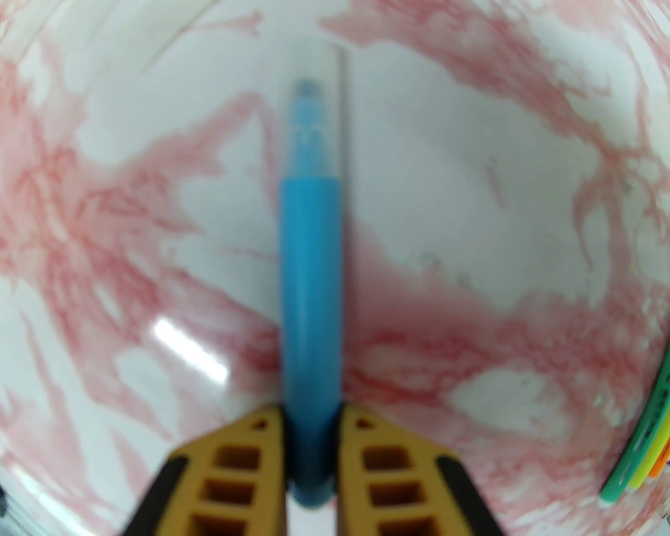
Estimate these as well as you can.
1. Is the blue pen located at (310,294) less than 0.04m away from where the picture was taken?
Nope
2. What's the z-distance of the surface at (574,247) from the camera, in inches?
3.5
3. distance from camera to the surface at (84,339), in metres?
0.095
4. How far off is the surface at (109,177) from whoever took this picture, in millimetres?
91
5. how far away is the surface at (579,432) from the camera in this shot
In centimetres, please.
9.5
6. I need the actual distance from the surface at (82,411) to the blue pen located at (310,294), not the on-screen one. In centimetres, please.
10.1
